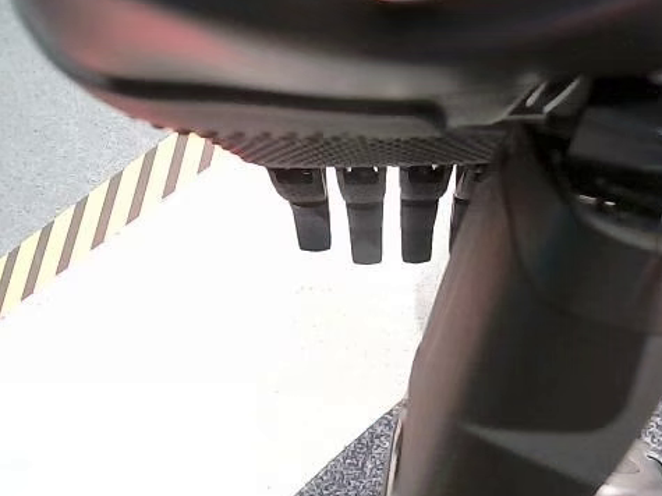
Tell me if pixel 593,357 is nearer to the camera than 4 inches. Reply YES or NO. YES.
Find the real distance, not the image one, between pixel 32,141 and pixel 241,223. Approximately 15.4 inches.
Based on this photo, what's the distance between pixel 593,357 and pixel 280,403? Approximately 21.1 inches.
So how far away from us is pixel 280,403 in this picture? Approximately 21.6 inches.
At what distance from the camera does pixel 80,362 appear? Approximately 25.3 inches.
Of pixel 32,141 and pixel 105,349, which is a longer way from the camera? Pixel 32,141.
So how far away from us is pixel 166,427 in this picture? Approximately 23.0 inches.
